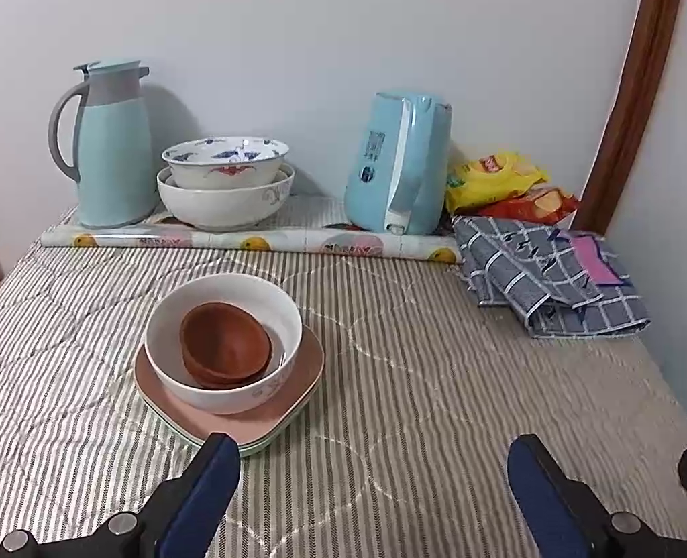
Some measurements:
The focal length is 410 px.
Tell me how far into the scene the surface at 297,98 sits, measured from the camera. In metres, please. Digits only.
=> 0.605
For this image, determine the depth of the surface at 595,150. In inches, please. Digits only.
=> 26.8
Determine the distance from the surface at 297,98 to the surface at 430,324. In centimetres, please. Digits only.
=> 40.9
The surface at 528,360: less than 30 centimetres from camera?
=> No.
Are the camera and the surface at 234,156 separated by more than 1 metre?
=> No.
